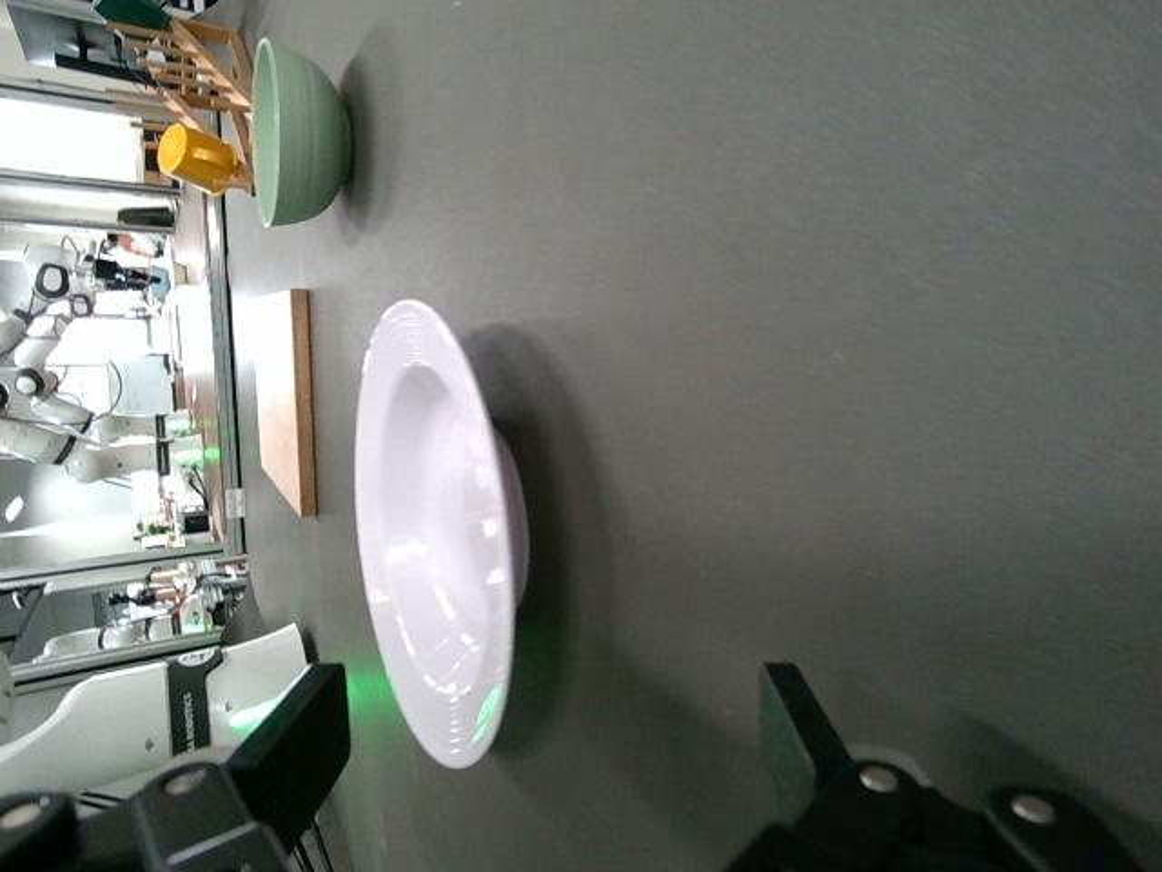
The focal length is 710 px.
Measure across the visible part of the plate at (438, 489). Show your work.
True size ≈ 20.2 cm
Opposite edges: (427, 306), (456, 767)
Size in the image = √((456 − 427)² + (767 − 306)²) = 462 px
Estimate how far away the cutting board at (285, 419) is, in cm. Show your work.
True size ≈ 23.5 cm
Opposite edges: (278, 294), (291, 506)
Size in the image = √((291 − 278)² + (506 − 294)²) = 212 px
Depth = focal length × true size ÷ size in the image = 710 × 23.5 ÷ 212 = 78.7 cm
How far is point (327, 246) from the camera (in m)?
0.619
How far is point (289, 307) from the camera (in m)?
0.715
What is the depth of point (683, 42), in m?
0.205
